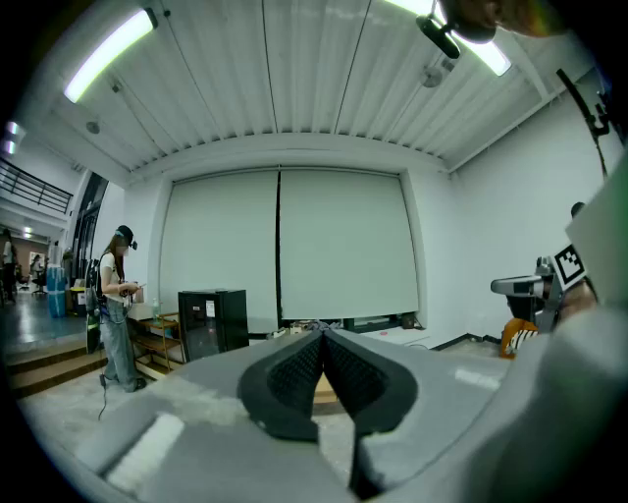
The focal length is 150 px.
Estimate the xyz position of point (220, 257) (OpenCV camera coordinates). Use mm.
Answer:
(-1138, 53, 1558)

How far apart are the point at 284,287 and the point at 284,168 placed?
149.6cm

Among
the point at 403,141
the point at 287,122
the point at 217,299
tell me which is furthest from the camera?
the point at 403,141

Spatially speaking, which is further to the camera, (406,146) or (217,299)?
(406,146)

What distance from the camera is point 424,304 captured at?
151.9cm

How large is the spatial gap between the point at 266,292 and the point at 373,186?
6.221 ft

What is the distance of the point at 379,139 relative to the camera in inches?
62.67

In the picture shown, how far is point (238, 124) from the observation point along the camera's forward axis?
1.28 metres

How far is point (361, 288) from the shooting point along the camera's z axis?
1.65 meters

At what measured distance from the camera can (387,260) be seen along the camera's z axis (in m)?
1.69

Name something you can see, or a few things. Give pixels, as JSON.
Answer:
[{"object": "table", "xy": [330, 392]}]

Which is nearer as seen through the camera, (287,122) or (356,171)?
(287,122)

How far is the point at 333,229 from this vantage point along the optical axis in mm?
1714

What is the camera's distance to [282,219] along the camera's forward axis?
169.8 cm

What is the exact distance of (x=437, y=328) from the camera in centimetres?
142.5

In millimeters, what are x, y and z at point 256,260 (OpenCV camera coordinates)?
(-682, 85, 1595)

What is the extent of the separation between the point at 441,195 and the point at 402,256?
114.1cm

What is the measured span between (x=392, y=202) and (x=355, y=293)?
4.225 feet
